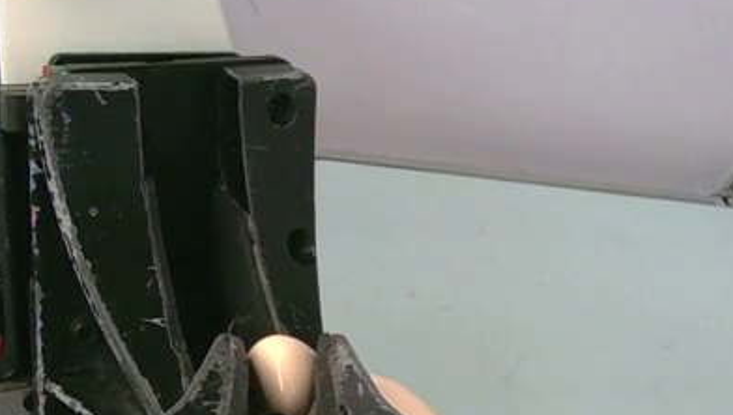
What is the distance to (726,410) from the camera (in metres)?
0.69

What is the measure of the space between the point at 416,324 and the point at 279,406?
0.54m

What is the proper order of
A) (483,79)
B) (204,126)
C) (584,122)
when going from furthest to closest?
(584,122) > (483,79) > (204,126)

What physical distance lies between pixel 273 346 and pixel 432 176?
0.70 m

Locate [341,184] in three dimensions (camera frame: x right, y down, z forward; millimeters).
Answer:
(-27, -22, 788)

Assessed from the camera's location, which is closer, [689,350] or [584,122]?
[689,350]

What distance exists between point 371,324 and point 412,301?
0.05 meters

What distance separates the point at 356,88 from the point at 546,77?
201 mm

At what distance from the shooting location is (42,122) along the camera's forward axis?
0.16 m

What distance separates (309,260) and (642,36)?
74.9 centimetres

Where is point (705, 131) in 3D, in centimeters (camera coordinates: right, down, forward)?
(37.9, -8.3, 95.3)

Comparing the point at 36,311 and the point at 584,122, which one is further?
the point at 584,122

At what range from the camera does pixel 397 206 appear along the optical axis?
78.3cm

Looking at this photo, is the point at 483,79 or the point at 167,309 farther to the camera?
the point at 483,79

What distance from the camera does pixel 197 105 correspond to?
19.2cm

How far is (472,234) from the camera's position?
77.7cm

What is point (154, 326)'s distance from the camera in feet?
0.55

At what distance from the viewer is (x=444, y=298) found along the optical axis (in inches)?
27.71

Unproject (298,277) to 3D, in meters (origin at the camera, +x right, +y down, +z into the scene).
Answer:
(-0.017, 0.017, 0.189)

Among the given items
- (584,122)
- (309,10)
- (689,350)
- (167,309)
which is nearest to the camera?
(167,309)

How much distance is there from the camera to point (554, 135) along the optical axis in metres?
0.93

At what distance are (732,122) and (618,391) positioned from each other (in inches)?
16.49

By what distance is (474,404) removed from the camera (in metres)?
0.62
